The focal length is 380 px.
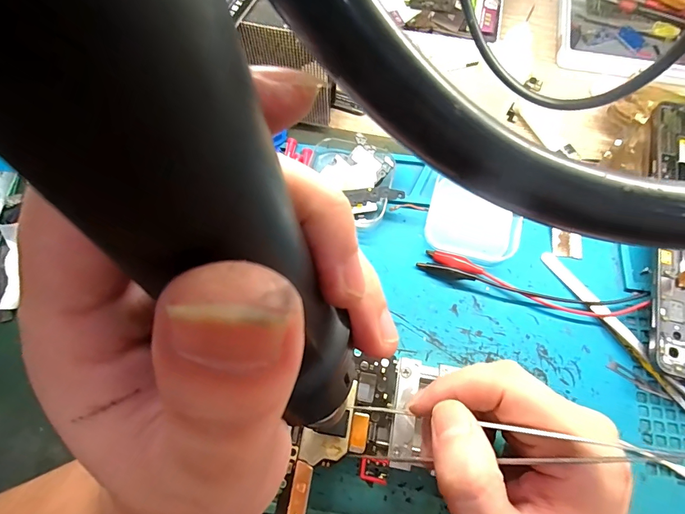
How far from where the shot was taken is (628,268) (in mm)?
262

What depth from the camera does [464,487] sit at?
0.441 ft

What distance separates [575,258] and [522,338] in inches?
2.84

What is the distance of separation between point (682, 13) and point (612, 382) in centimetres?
33.3

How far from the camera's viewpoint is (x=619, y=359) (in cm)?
24.5

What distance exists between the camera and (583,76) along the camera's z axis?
320 mm

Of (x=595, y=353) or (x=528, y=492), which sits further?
(x=595, y=353)

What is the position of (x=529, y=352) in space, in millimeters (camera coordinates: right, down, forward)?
(122, 62, 247)

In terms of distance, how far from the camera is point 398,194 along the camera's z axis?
0.262 m

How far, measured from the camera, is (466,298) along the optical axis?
260 mm

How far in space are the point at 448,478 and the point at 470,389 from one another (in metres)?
0.036

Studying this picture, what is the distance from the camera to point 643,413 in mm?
233

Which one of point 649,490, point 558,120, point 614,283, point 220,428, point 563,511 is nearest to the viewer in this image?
point 220,428

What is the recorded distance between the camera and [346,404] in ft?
0.689

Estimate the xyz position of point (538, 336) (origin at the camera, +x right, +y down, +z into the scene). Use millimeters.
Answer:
(130, 52, 251)

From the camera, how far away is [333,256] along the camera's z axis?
85 millimetres

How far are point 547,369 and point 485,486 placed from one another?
13.6cm

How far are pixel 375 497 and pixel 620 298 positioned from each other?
0.662 ft

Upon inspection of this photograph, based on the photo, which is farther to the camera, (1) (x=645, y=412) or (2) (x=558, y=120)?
(2) (x=558, y=120)

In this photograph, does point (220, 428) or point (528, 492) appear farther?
point (528, 492)

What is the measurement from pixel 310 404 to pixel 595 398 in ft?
0.724

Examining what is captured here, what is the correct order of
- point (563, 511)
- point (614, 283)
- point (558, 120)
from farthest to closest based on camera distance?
1. point (558, 120)
2. point (614, 283)
3. point (563, 511)

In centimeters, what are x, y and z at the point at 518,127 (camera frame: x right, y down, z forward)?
(14.5, -10.7, 31.3)
